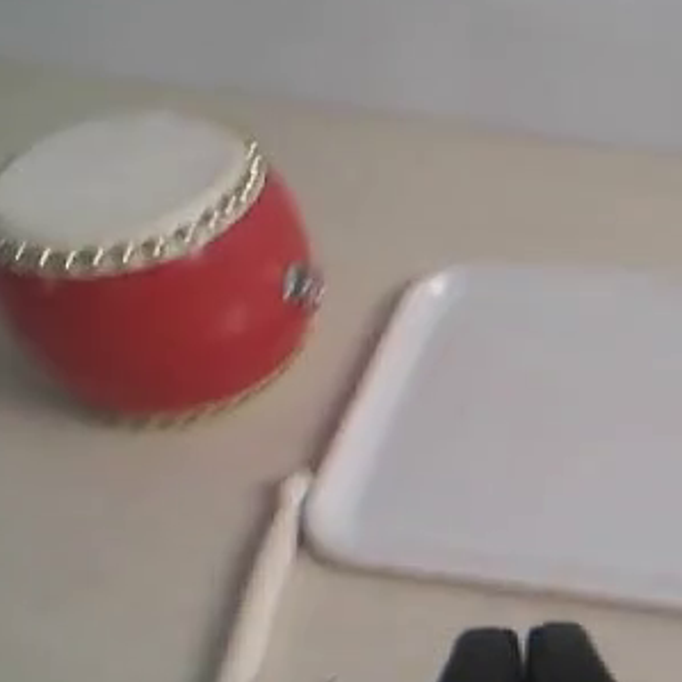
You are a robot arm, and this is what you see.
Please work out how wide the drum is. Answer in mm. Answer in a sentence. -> The drum is approximately 131 mm in width.
